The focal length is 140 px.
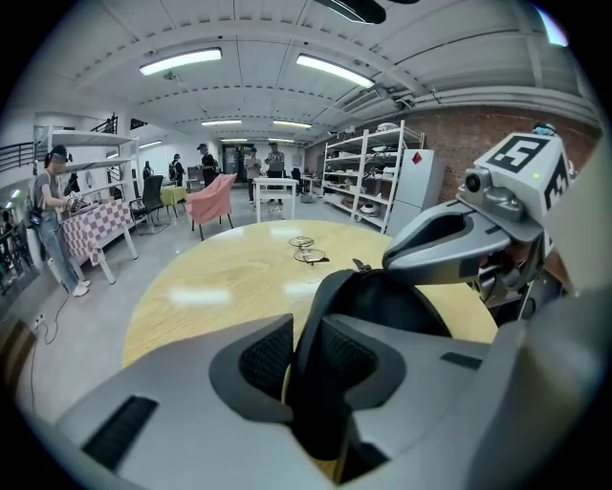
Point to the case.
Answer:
[383, 302]

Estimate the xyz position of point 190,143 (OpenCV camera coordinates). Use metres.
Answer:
(-4.558, -3.982, 4.132)

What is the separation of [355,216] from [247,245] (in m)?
3.407

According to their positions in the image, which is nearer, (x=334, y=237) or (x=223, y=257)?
(x=223, y=257)

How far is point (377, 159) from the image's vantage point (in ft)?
8.269

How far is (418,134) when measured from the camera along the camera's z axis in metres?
1.793

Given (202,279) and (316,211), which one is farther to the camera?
(316,211)

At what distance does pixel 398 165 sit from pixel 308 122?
4146mm

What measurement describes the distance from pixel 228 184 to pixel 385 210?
9.701ft

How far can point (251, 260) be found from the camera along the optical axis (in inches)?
9.79

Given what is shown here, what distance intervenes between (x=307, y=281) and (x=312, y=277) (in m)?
0.014

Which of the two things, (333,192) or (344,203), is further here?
(333,192)

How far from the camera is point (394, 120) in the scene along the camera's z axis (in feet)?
7.473

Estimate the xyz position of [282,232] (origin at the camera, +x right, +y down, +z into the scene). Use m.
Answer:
(-0.060, -0.029, 0.378)

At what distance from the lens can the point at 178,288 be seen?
0.163 meters

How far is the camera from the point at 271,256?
26.6cm

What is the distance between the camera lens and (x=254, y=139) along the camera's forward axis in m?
5.104

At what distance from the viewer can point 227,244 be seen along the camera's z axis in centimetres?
29.2
